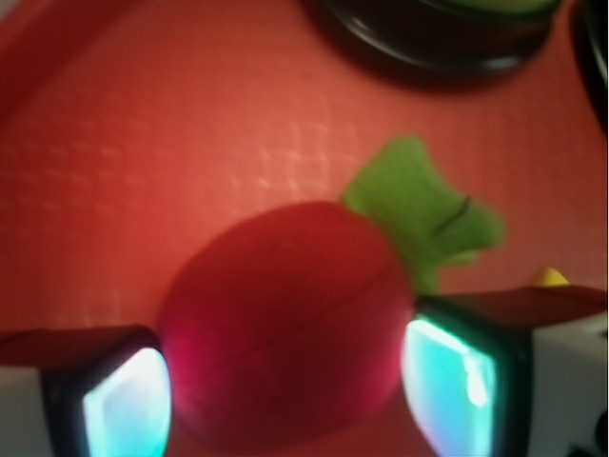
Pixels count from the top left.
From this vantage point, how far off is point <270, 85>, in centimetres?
Point <270, 85> sits about 9.1 cm away.
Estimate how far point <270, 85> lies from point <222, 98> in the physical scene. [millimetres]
Approximately 15 mm.
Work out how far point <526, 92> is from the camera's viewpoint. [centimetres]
It's 9.3 cm away.
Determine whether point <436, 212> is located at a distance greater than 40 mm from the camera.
yes
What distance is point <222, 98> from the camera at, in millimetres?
About 90 mm from the camera.
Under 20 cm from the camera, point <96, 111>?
yes
